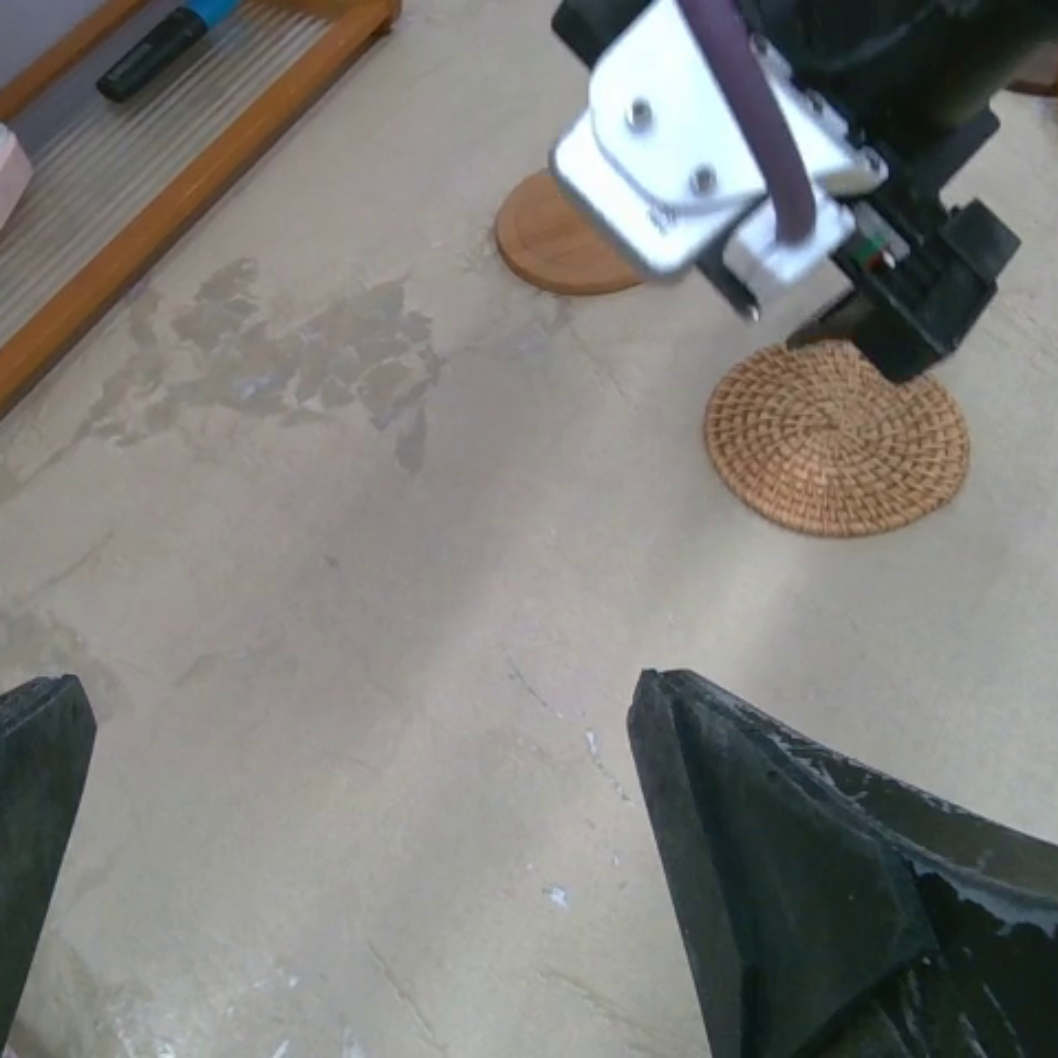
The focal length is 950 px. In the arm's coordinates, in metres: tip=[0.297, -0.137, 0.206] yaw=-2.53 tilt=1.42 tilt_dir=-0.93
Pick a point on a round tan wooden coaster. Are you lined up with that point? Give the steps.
Round tan wooden coaster: at (836, 446)
Spot straight below the gripper: (497, 941)
Offset right in the picture ≈ 0.145 m
Offset up in the picture ≈ 0.177 m
Picture right, in the arm's axes = (cos(yaw), sin(yaw)) = (cos(-2.53), sin(-2.53)) = (-0.819, -0.574)
Picture up, in the arm's axes = (-sin(yaw), cos(yaw)) = (0.574, -0.819)
Move = offset right × picture right + offset up × picture up = 0.145 × (-0.819, -0.574) + 0.177 × (0.574, -0.819) = (-0.017, -0.228) m
Target = tip + move = (0.297, -0.137) + (-0.017, -0.228) = (0.280, -0.365) m
Length of the move = √((-0.017)² + (-0.228)²) = 0.229 m
Lined up (within 0.02 m)? 0.229 ≥ 0.02, so no
